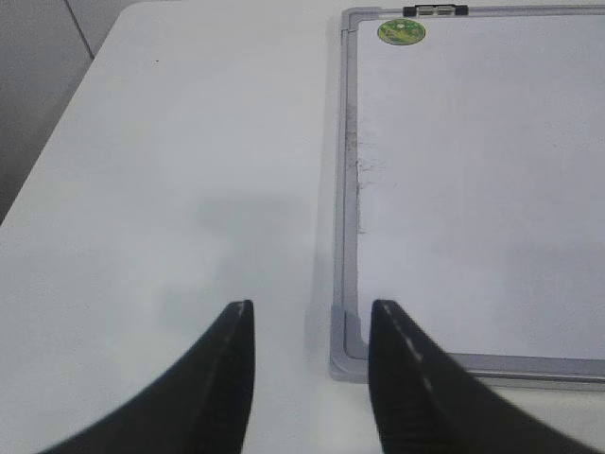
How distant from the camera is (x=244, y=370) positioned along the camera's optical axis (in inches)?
4.07

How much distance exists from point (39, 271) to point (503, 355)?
0.333 meters

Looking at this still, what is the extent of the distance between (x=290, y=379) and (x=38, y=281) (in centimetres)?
20.6

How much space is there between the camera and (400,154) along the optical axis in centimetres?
40.0

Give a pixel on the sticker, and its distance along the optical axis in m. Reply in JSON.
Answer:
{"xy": [400, 31], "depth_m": 0.506}

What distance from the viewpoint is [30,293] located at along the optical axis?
0.345 metres

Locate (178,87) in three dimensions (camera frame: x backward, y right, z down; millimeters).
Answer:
(-480, -128, -127)

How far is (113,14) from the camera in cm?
59.4

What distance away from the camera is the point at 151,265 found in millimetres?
353

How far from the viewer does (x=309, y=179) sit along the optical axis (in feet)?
1.296

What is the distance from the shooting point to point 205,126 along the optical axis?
1.452 feet

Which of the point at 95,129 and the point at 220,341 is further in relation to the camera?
the point at 95,129

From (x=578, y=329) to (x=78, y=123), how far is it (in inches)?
17.81

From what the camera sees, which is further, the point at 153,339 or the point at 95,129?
the point at 95,129

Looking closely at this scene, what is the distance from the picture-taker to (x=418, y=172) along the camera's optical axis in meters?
0.386

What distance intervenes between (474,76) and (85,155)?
374 mm

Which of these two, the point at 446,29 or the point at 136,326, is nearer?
the point at 136,326

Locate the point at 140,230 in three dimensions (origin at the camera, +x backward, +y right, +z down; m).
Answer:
(-0.374, -0.130, 0.015)
